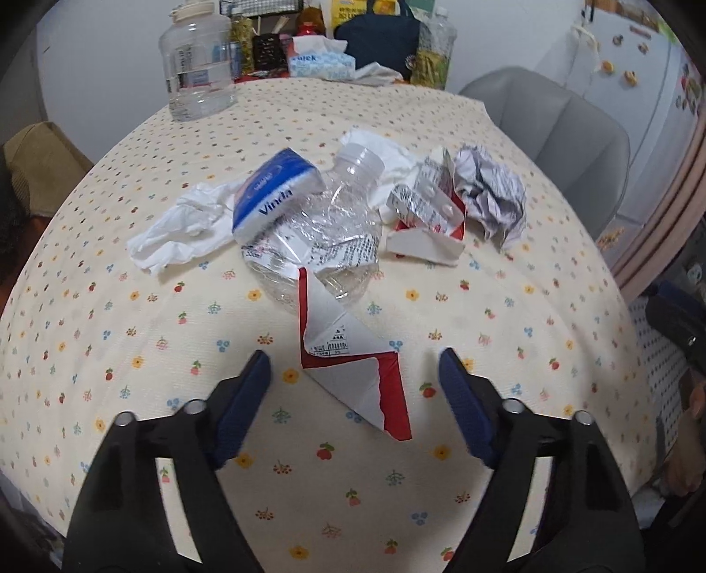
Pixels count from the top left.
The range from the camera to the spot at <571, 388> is 4.7 in.
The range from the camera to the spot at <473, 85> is 19.7 in.
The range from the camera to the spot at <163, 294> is 5.4 in.
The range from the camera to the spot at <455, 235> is 6.9 in.
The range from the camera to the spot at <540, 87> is 16.6 in.
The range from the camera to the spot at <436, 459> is 3.9 in.
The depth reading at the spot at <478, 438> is 2.6 in.
